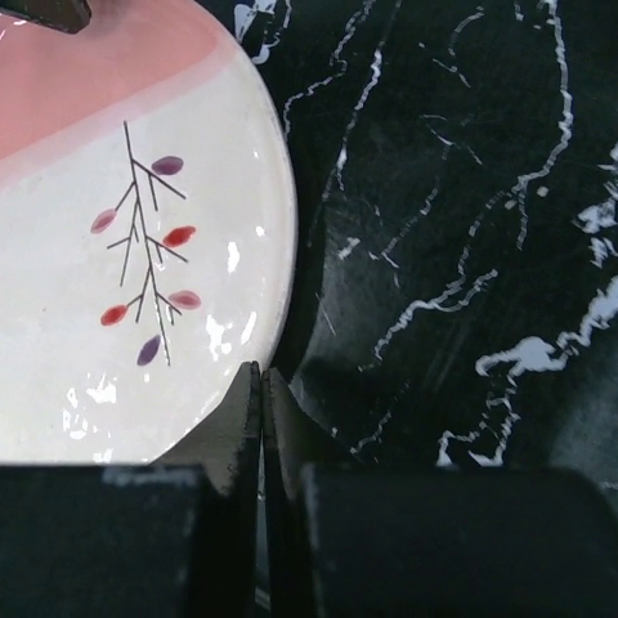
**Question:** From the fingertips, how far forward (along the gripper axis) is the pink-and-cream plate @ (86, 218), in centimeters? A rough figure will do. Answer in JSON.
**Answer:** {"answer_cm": 7}

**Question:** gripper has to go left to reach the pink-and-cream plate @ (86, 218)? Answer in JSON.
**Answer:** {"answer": true}

